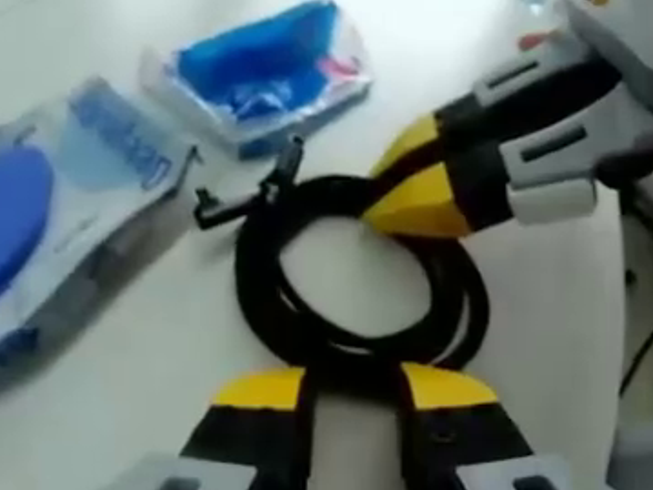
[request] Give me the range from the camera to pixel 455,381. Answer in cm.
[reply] 9.5 centimeters.
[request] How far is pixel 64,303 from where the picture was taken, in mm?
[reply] 113 millimeters.
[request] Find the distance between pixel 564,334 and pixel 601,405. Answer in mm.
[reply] 45 millimeters.
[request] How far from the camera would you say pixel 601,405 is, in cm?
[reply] 14.6 centimeters.
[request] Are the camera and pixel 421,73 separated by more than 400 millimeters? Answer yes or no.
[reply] No.
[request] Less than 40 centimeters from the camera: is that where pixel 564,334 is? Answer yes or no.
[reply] Yes.
